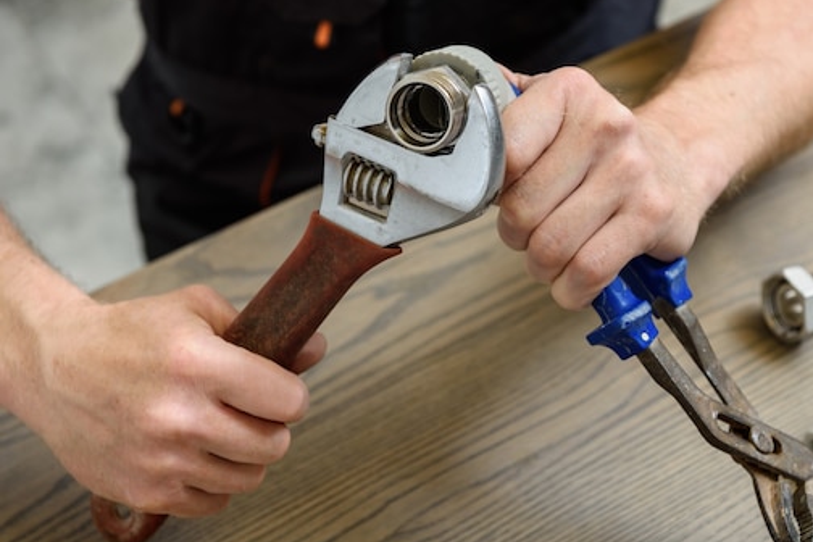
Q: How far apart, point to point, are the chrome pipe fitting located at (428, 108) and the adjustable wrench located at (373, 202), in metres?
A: About 0.05 m.
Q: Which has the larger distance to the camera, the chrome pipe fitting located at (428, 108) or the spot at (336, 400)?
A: Looks like the spot at (336, 400).
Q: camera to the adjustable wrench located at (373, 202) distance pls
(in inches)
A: Roughly 30 in.
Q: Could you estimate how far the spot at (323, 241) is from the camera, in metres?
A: Around 0.78 m.
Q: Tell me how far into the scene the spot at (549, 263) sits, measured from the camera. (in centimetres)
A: The spot at (549, 263) sits about 82 cm away.
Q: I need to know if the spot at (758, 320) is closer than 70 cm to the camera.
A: no
